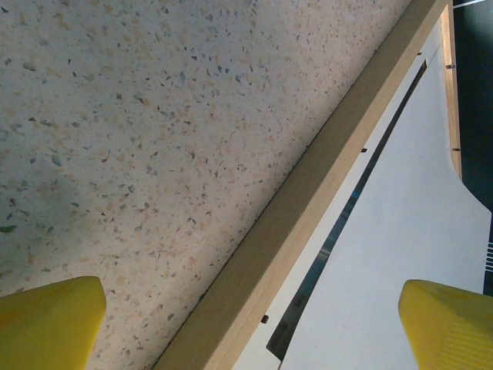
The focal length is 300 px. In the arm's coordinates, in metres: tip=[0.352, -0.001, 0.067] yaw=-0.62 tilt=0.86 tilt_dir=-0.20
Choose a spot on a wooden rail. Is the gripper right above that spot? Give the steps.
Wooden rail: pixel (308, 200)
Going straight down, the gripper lands at: (156, 247)
Gap right in the image ≈ 0.080 m
Gap up in the image ≈ 0.013 m
Image right, in the arm's axes = (cos(yaw), sin(yaw)) = (cos(-0.62), sin(-0.62)) = (0.814, -0.581)
Image up, in the arm's axes = (-sin(yaw), cos(yaw)) = (0.581, 0.814)
Move = gap right × image right + gap up × image up = 0.080 × (0.814, -0.581) + 0.013 × (0.581, 0.814) = (0.073, -0.036) m
Target = tip + move = (0.352, -0.001) + (0.073, -0.036) = (0.425, -0.037) m
Distance to move = √(0.073² + (-0.036)²) = 0.081 m
Lined up (within 0.02 m)? 0.081 ≥ 0.02, so no
